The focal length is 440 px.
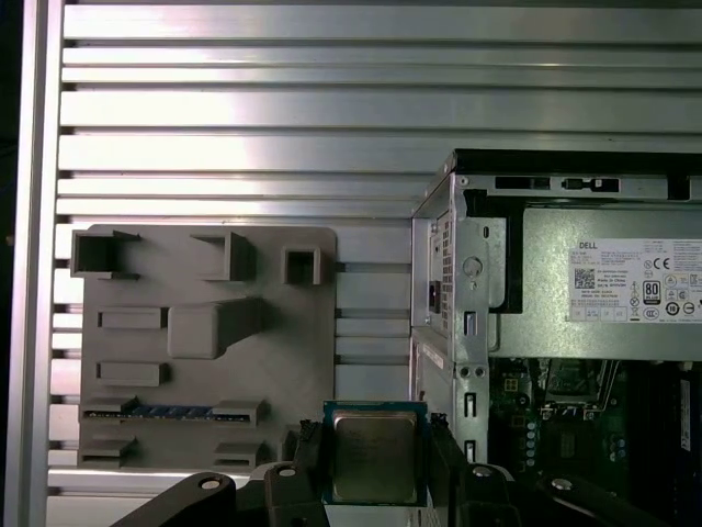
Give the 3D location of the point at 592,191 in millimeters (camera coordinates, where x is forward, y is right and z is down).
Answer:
(209, 117, -38)

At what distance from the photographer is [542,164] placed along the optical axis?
20.8 centimetres

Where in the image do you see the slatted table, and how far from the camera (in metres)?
[221,110], 0.385 metres

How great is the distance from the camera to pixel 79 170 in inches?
15.23

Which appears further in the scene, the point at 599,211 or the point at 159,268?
the point at 159,268

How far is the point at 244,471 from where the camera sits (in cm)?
35.2

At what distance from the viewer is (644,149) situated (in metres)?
0.378

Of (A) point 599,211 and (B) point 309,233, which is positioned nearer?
(A) point 599,211

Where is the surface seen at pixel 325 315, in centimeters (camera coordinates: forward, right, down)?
(37.1, -2.2, 4.0)

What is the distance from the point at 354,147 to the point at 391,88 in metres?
0.062

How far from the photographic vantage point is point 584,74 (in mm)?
381

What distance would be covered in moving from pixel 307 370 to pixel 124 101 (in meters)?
0.291

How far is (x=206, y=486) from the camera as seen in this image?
10.1 cm

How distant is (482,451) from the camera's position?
0.201 metres

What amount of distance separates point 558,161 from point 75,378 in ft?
1.349

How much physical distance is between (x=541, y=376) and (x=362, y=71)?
0.302 metres

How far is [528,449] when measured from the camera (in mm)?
350

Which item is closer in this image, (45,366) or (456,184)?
(456,184)
